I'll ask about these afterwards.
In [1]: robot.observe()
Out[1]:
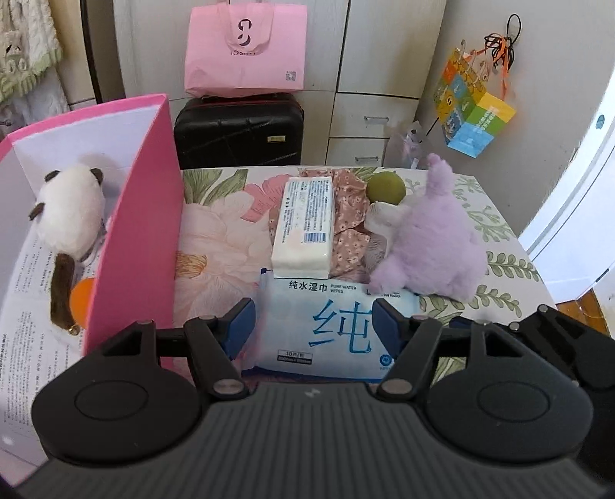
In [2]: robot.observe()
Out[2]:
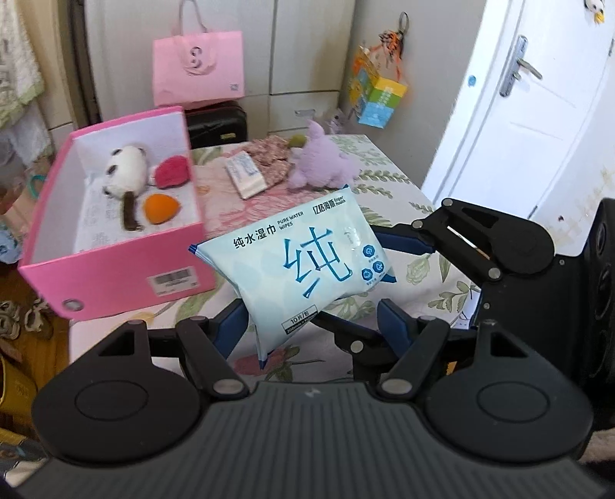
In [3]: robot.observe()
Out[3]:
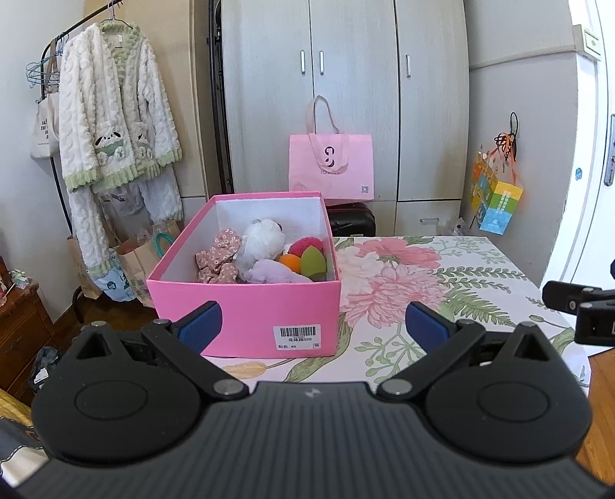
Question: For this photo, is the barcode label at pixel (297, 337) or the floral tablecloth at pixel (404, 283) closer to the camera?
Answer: The barcode label

